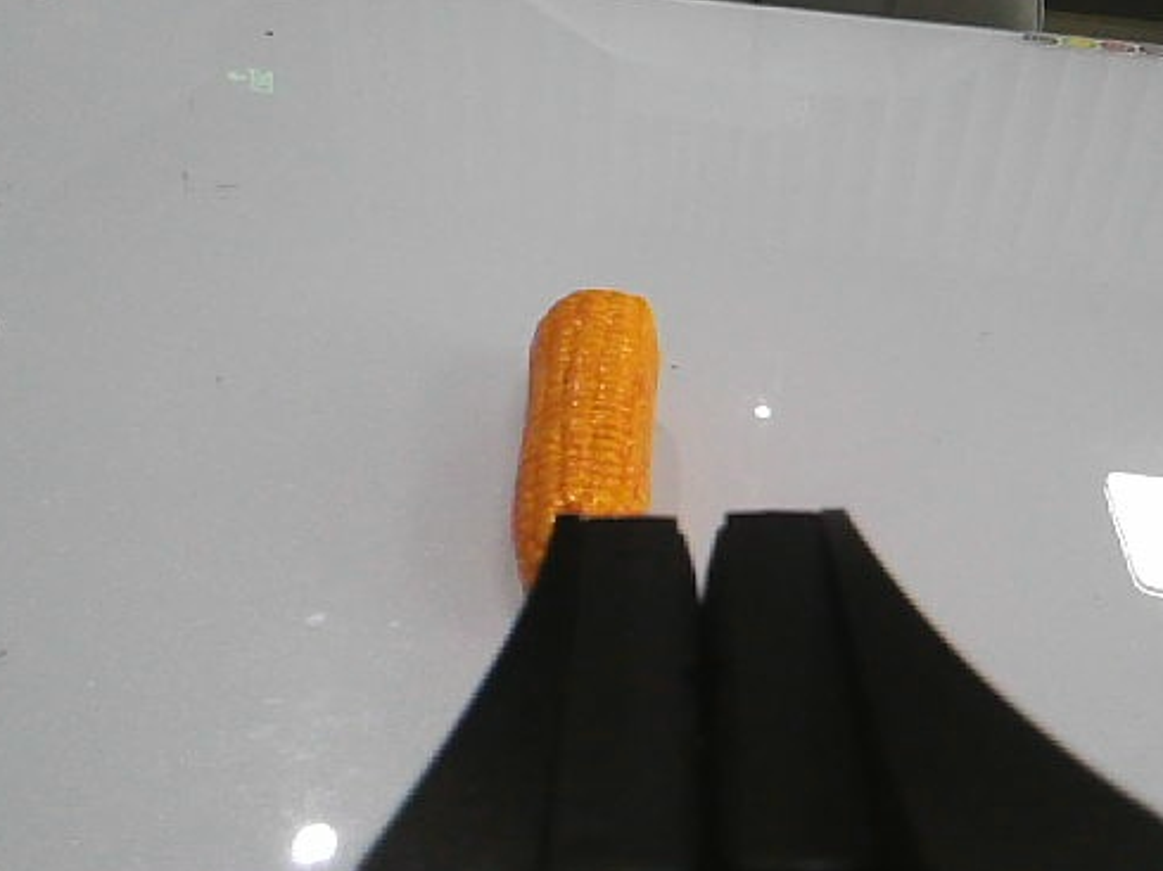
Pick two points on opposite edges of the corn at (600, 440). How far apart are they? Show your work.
True span ≈ 3.9 cm
Edge pixels: (524, 434), (654, 445)
Apparent span = √((654 − 524)² + (445 − 434)²) = 130 px
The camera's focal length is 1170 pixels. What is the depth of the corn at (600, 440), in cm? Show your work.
Distance from the camera = focal length × true span ÷ apparent span = 1170 × 3.9 ÷ 130 = 35.1 cm
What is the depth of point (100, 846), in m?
0.261
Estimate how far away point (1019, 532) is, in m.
0.379
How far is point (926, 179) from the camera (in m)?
0.619
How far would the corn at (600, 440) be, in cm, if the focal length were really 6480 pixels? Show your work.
Distance from the camera = focal length × true span ÷ apparent span = 6480 × 3.9 ÷ 130 = 194.4 cm
